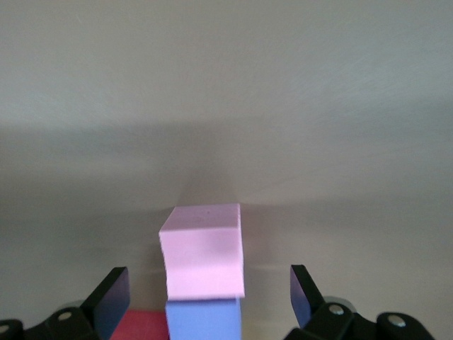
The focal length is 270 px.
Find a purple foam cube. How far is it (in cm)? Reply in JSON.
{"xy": [204, 262], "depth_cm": 21.6}
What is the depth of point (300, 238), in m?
0.276
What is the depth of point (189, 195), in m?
0.272
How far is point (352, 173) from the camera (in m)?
0.259
